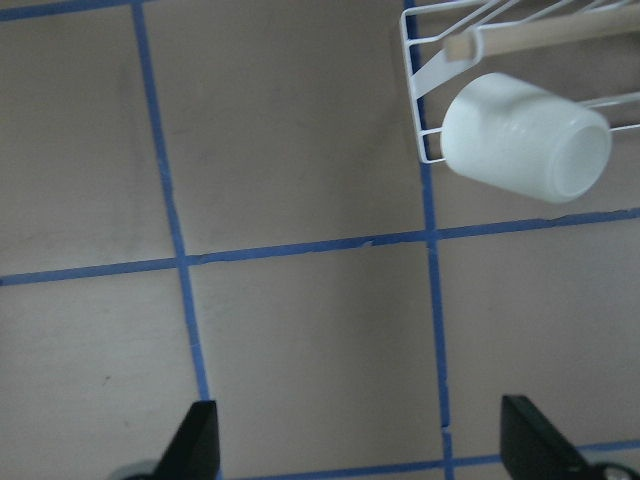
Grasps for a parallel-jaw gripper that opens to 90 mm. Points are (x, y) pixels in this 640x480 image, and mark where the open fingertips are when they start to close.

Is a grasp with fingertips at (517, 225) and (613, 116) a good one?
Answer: Yes

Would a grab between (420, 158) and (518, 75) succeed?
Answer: No

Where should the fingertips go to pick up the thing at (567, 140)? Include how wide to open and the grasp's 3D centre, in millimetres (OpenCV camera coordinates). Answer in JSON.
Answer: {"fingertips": [[486, 187], [587, 99]], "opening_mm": 80, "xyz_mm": [134, -60, 290]}

